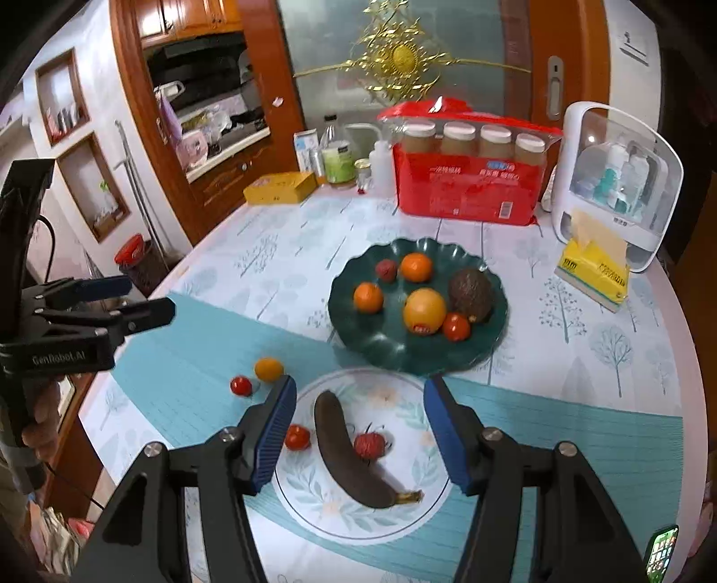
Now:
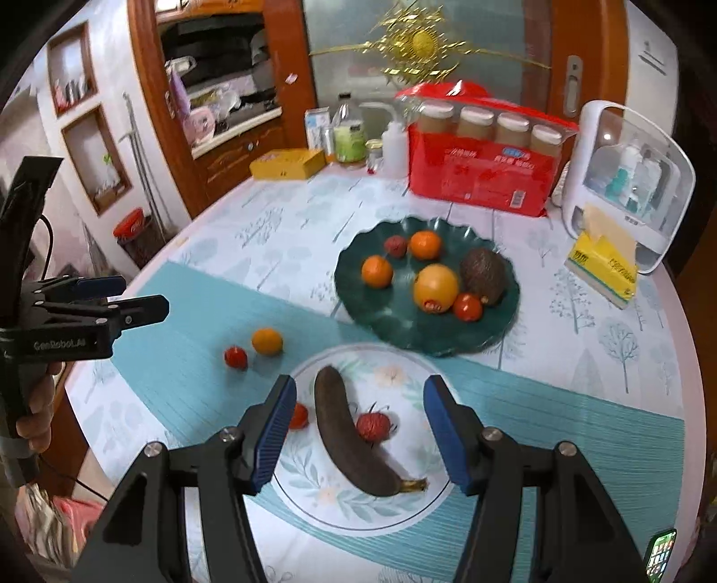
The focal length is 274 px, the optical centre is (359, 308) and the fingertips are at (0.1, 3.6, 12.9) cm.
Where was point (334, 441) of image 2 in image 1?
[334, 459]
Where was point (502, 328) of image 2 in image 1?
[490, 345]
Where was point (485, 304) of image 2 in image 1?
[473, 322]
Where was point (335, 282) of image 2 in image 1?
[330, 309]
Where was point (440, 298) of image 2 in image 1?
[428, 321]
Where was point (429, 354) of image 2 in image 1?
[420, 375]
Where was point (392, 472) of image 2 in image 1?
[388, 486]
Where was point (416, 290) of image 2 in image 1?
[406, 314]
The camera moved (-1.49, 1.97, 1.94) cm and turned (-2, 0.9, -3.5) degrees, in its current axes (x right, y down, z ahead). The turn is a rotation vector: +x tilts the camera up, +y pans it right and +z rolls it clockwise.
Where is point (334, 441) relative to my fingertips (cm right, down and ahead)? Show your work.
In image 1: (334, 459)
Lens distortion: too large to triangulate
Depth by eye ≈ 21.3 cm
Right of the camera ≈ -2.1 cm
Down from the camera ≈ 11.3 cm
From the fingertips = (right, down, depth) - fingertips = (-2.1, 11.3, 21.3) - (0.1, 3.6, 12.9) = (-2.2, 7.7, 8.4) cm
Between the fingers? no
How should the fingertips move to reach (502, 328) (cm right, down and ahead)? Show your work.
In image 1: (490, 345)
Lens distortion: too large to triangulate
Depth by eye ≈ 27.5 cm
Right of the camera ≈ 15.9 cm
Down from the camera ≈ 2.1 cm
From the fingertips = (right, down, depth) - fingertips = (15.9, 2.1, 27.5) - (0.1, 3.6, 12.9) = (15.8, -1.5, 14.6) cm
Between the fingers? no
